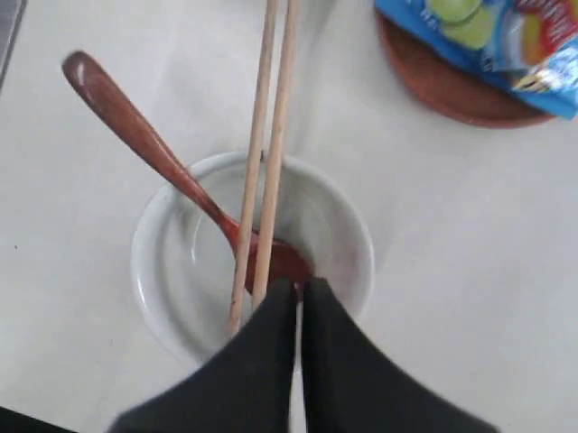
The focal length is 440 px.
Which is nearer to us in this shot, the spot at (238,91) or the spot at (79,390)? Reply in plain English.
The spot at (238,91) is nearer the lens.
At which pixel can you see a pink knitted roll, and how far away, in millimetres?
There isn't a pink knitted roll in this view.
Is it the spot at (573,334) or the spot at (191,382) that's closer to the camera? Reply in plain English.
The closer one is the spot at (191,382).
